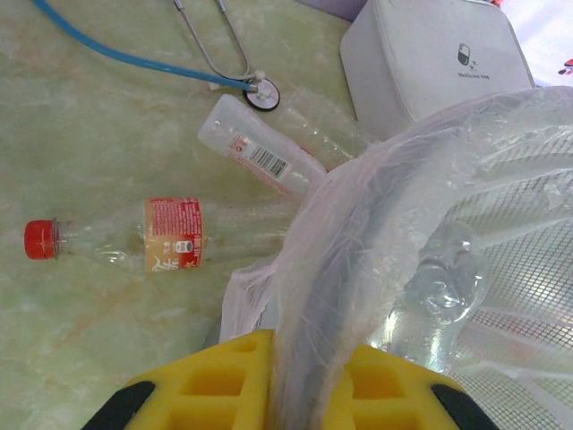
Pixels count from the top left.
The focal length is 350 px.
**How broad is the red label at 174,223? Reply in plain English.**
Approximately 4.4 centimetres.

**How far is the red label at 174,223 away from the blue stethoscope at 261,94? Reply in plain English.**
Around 20.8 centimetres.

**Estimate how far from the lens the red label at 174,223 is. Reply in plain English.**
28.4 centimetres from the camera.

